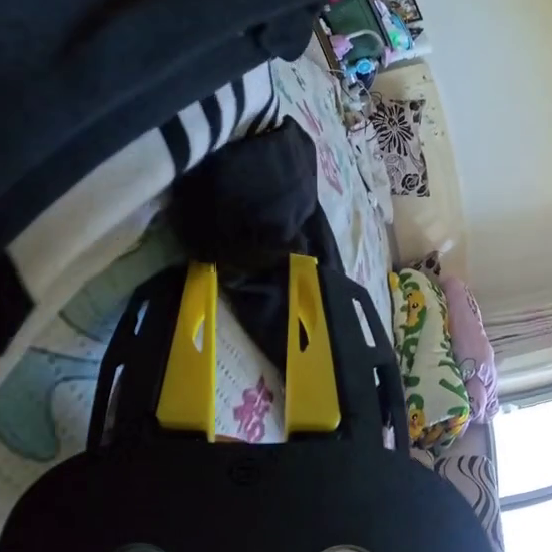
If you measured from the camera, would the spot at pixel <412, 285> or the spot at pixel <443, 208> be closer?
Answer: The spot at pixel <412, 285>.
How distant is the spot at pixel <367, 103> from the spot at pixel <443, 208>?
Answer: 0.88 m.
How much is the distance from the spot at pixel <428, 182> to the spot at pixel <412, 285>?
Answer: 0.71 m.
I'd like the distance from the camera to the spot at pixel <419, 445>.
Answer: 1.14 m.
